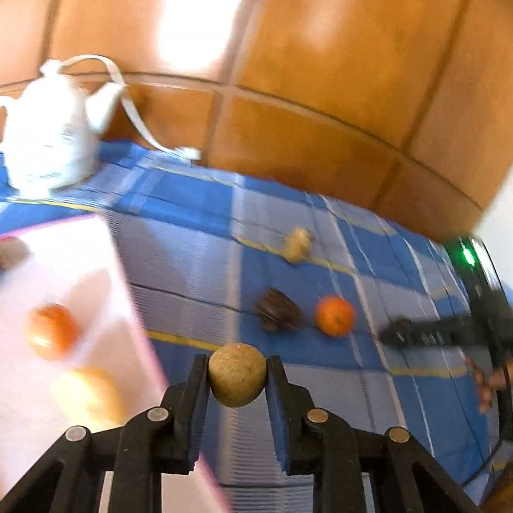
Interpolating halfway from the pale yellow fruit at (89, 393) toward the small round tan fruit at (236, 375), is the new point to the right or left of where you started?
Right.
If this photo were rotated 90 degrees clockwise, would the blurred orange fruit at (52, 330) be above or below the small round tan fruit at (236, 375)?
Above.
